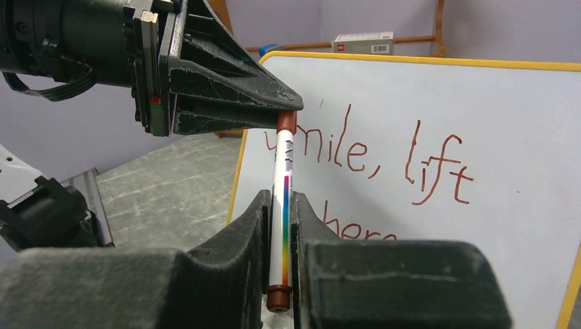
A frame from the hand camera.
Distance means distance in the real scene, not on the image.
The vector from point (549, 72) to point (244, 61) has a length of 9 inches.
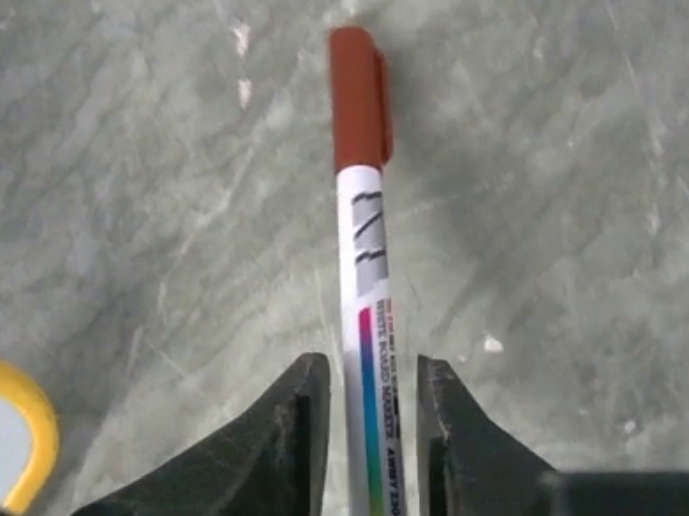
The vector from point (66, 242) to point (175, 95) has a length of 2 inches.
